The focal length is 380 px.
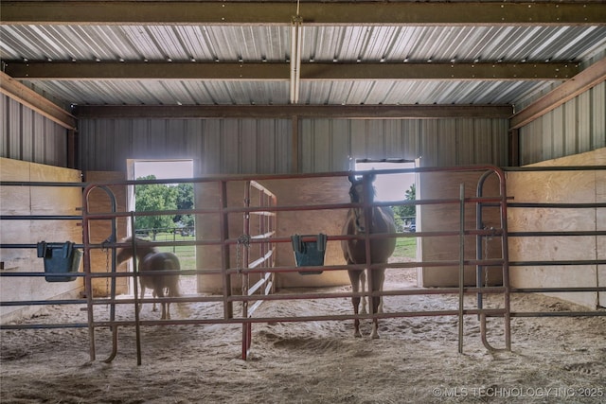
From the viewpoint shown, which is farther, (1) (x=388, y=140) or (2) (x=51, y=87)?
(1) (x=388, y=140)

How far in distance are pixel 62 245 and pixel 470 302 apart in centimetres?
622

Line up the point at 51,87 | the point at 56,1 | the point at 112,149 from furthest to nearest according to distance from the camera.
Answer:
the point at 112,149 → the point at 51,87 → the point at 56,1

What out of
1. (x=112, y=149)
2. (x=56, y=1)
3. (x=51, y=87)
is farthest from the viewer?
(x=112, y=149)

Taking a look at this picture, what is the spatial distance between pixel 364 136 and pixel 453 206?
7.90 feet

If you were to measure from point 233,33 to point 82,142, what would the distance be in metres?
4.83

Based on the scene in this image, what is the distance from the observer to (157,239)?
55.7 ft

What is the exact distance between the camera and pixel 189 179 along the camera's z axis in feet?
11.6

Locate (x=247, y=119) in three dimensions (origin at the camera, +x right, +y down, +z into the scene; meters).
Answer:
(-1.20, -1.78, 8.24)

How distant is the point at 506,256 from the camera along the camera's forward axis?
11.2 ft

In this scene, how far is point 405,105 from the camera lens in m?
8.23

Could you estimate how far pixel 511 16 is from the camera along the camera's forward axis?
4.50 metres

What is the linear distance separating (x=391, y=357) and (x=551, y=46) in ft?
16.9

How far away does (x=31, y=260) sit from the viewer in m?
5.77

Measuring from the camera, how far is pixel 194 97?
768cm

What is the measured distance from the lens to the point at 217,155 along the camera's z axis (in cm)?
820

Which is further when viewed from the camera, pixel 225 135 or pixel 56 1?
pixel 225 135

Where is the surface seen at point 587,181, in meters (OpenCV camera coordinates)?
(4.11, -0.30, 5.50)

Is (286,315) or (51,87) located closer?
(286,315)

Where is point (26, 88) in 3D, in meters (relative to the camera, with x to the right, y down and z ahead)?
(-4.49, -1.84, 6.17)

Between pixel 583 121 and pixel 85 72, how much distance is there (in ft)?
26.0

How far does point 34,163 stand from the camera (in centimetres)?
626

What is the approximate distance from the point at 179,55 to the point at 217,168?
279 cm
